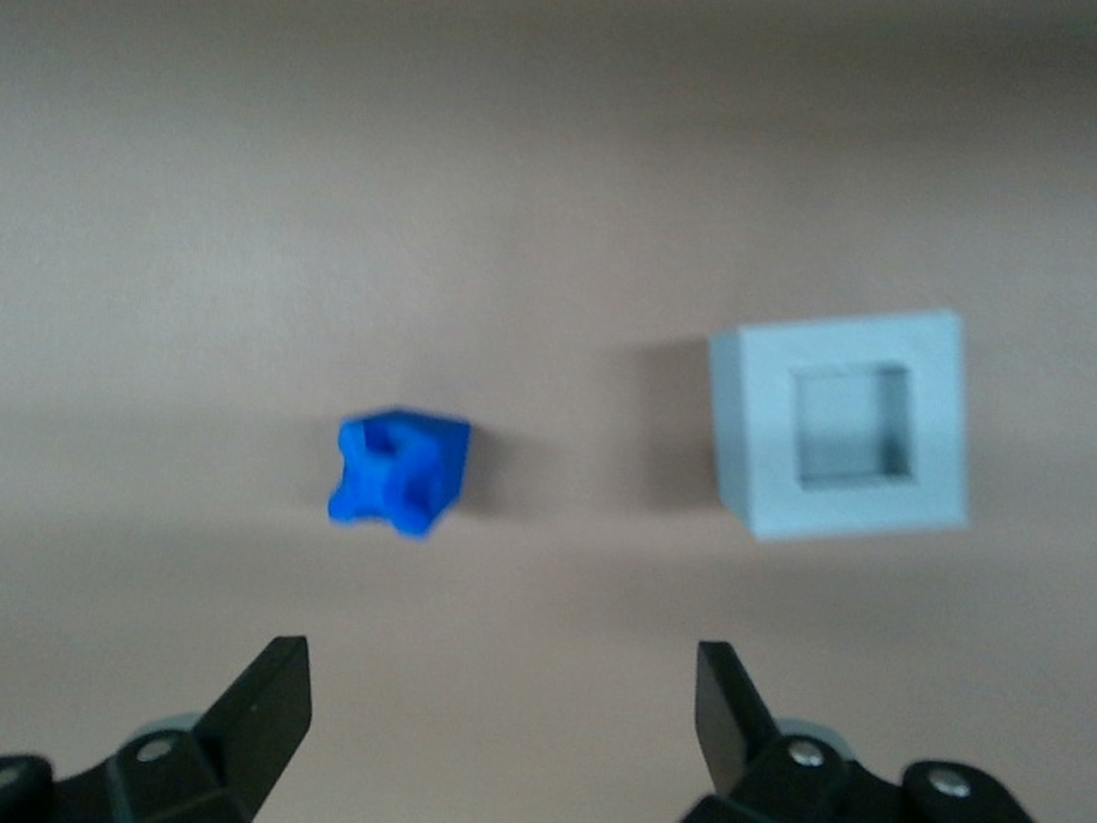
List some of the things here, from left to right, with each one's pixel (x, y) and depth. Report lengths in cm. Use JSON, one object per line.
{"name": "blue plastic star block", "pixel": [403, 468], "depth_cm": 28.4}
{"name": "light blue square block", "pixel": [857, 424], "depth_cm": 29.2}

